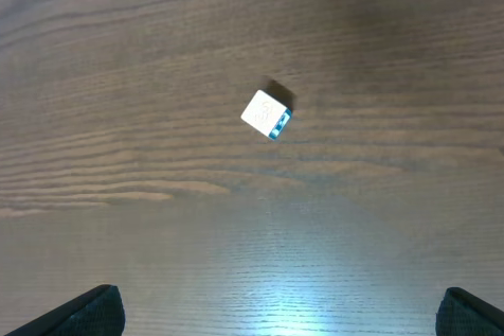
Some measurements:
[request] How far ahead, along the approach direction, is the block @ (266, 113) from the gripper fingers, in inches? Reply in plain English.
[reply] About 8.7 inches along the axis.
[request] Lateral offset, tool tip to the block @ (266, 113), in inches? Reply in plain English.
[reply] It's 0.3 inches to the left.
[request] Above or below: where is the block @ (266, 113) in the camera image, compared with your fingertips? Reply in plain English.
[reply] In the camera image, the block @ (266, 113) is above the fingertips.
